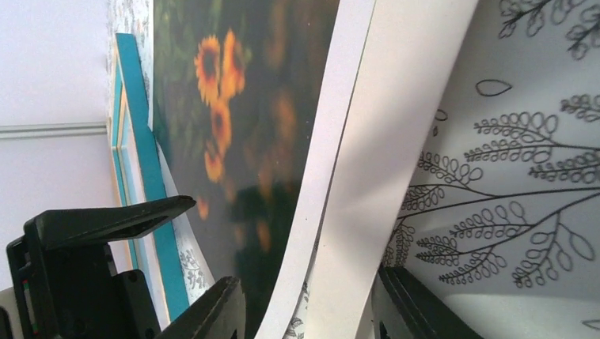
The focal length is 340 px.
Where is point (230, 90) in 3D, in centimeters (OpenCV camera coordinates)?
(-3.6, -4.1, 17.9)

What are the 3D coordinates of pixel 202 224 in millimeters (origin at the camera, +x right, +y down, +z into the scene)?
(-73, 41, 254)

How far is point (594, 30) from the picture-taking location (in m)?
0.054

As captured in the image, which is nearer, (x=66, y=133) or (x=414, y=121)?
(x=414, y=121)

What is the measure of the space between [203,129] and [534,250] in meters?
0.200

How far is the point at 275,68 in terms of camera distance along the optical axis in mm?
136

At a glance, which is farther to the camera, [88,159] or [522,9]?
[88,159]

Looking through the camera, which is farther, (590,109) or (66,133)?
(66,133)

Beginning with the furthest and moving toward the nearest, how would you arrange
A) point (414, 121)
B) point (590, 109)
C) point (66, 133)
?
1. point (66, 133)
2. point (414, 121)
3. point (590, 109)

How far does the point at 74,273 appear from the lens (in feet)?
0.635

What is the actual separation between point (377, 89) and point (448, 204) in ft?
0.112

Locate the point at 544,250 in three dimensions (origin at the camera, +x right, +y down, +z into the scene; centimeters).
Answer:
(4.6, 1.5, 6.3)

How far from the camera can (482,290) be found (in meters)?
0.074

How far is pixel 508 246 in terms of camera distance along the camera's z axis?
68 millimetres

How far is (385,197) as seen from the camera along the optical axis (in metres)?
0.090

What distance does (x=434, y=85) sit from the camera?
75 mm

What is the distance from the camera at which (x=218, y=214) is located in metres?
0.220

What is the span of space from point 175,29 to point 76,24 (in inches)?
19.72

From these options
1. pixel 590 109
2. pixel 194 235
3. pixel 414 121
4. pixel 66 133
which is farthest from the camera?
pixel 66 133

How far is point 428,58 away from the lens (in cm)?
7.5

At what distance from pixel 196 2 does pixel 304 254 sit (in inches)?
6.56

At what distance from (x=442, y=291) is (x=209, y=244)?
191 millimetres

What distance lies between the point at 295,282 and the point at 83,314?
133mm
